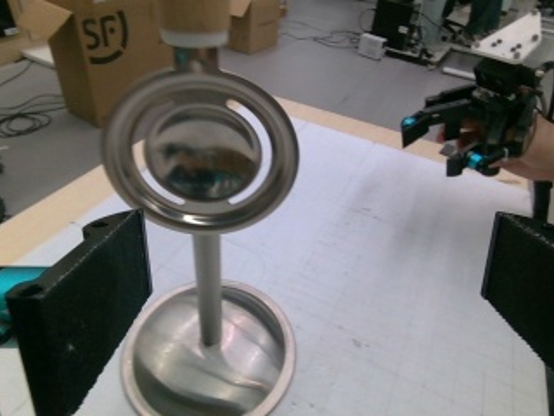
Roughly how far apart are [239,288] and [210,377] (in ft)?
0.31

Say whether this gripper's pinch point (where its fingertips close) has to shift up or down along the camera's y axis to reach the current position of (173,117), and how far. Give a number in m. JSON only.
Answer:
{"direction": "up", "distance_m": 0.043}

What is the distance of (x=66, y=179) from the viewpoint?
1.48 metres

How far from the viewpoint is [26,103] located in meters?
1.92

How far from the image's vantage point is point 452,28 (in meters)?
3.46

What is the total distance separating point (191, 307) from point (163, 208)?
0.21 meters

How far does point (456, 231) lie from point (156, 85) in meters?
0.45

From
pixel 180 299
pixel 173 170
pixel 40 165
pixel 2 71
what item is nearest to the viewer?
pixel 173 170

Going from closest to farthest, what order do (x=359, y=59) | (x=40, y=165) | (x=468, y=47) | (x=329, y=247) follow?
(x=329, y=247), (x=40, y=165), (x=359, y=59), (x=468, y=47)

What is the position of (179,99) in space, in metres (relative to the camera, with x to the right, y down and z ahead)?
(-0.038, -0.042, 0.144)

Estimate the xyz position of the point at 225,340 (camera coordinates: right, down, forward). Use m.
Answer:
(-0.045, 0.117, 0.331)

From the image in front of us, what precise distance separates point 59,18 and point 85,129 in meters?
0.49

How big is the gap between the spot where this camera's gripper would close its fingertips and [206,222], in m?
0.07

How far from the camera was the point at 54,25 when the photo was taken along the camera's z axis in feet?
4.85

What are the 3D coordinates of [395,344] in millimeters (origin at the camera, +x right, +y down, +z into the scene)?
(110, 127, 348)

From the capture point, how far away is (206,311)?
28.6 cm

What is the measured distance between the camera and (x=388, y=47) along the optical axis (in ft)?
10.02

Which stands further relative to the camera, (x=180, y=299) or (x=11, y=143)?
(x=11, y=143)

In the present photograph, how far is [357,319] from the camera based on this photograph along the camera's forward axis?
1.200ft

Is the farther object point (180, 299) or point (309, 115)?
point (309, 115)

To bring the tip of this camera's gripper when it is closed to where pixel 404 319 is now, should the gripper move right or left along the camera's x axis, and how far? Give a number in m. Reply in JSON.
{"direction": "right", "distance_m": 0.116}

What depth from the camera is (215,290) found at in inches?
10.71

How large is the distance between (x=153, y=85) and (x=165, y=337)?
0.25 metres

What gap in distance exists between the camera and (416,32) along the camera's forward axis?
9.749 ft

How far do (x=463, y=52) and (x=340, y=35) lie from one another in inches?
44.74

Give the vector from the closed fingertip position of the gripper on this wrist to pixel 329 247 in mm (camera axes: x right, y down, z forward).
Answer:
(51, 38, 326)

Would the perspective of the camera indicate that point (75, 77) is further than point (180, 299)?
Yes
